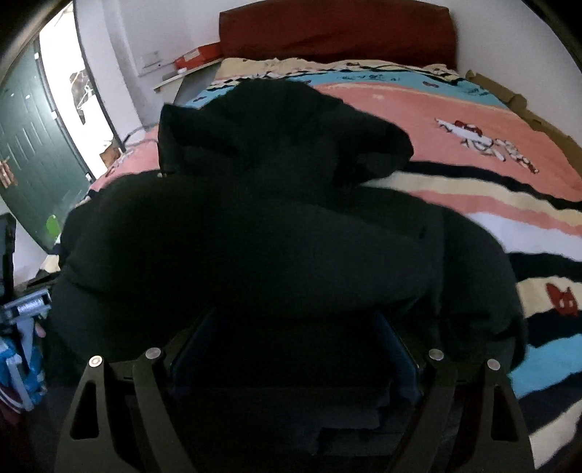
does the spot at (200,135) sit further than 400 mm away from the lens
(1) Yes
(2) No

(2) No

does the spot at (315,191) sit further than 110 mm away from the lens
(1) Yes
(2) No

(1) Yes

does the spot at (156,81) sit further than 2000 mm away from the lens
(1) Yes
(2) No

(2) No

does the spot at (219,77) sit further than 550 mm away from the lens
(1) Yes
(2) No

(1) Yes

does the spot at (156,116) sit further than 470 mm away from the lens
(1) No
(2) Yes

(2) Yes

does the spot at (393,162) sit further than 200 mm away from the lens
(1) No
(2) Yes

(2) Yes

